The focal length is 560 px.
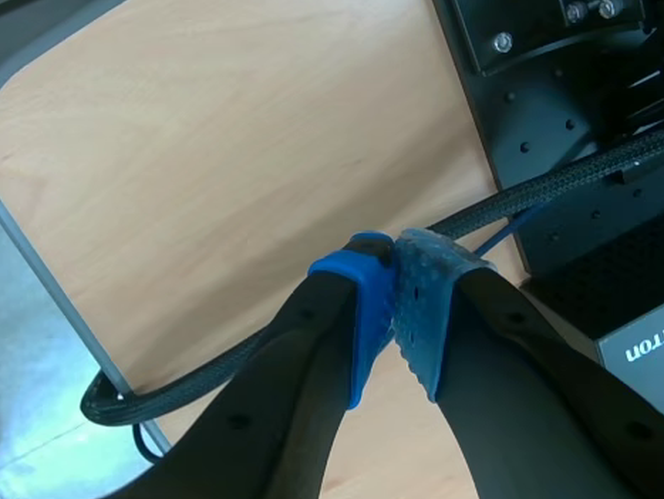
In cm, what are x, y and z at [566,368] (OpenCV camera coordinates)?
(3.3, 1.7, 7.8)

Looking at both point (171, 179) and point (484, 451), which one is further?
point (171, 179)

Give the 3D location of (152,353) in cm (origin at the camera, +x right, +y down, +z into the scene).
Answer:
(-9.9, 5.7, 31.2)

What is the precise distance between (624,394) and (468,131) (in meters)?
0.256

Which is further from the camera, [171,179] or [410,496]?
[410,496]

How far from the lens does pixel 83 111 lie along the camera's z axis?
268 mm

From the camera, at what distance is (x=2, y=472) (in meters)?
1.128

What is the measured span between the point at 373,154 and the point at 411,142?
2.3 centimetres

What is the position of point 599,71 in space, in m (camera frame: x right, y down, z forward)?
(0.150, -0.100, 0.307)

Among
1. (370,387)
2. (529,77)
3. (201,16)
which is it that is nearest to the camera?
(201,16)

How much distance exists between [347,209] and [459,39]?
0.108 meters

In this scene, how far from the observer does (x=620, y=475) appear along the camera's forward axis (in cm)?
6.0

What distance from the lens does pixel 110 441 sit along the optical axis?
3.755 feet

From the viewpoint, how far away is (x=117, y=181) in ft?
0.923

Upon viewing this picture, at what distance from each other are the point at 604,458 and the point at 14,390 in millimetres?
1224

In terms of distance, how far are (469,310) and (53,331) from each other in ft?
3.640

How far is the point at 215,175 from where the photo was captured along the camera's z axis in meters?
0.291

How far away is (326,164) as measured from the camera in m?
0.301

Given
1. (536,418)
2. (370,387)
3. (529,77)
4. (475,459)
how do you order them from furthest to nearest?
(370,387) → (529,77) → (475,459) → (536,418)

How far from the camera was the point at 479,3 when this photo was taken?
0.274 meters

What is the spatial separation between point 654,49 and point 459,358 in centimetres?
28.7

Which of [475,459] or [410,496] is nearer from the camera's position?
[475,459]

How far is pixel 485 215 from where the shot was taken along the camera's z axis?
0.937ft
